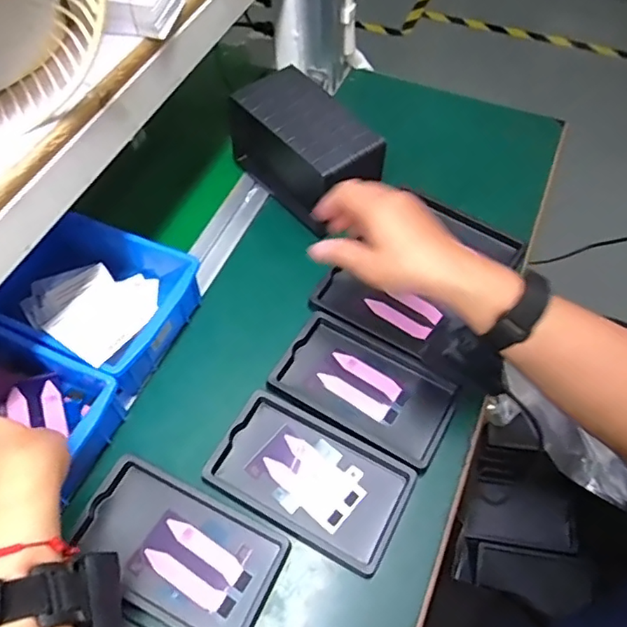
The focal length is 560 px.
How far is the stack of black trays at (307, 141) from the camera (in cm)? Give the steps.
Edge pixels: (262, 78), (378, 181)
Actual size ≈ 17.0 cm
Size in the image = √((378 − 262)² + (181 − 78)²) = 155 px
Distance = focal length × actual size ÷ size in the image = 560 × 17.0 ÷ 155 = 61.4 cm
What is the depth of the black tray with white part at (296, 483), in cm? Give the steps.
Edge pixels: (228, 433), (396, 527)
Actual size ≈ 16.3 cm
Size in the image = √((396 − 228)² + (527 − 433)²) = 193 px
Distance = focal length × actual size ÷ size in the image = 560 × 16.3 ÷ 193 = 47.3 cm
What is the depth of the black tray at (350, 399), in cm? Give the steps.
Edge pixels: (288, 349), (442, 434)
Actual size ≈ 16.5 cm
Size in the image = √((442 − 288)² + (434 − 349)²) = 176 px
Distance = focal length × actual size ÷ size in the image = 560 × 16.5 ÷ 176 = 52.5 cm
